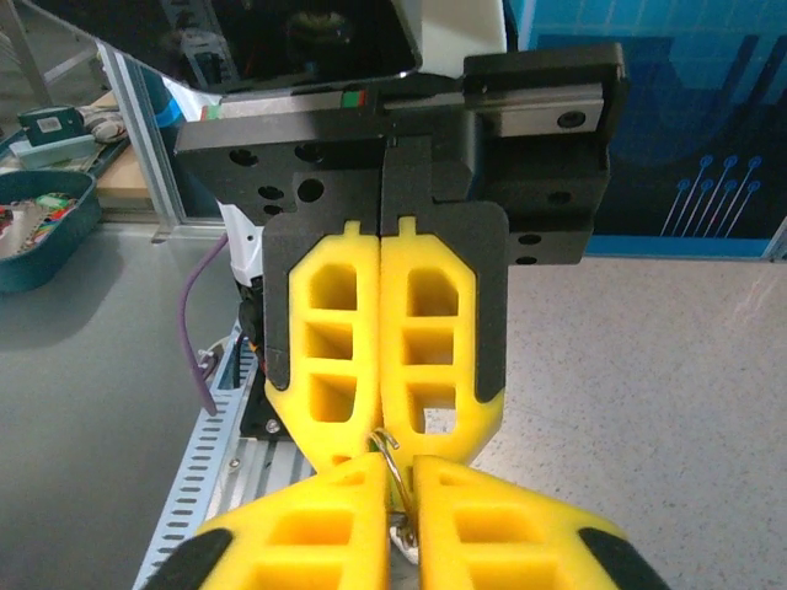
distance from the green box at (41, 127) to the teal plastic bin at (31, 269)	32.2 centimetres
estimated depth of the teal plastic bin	63.0 centimetres
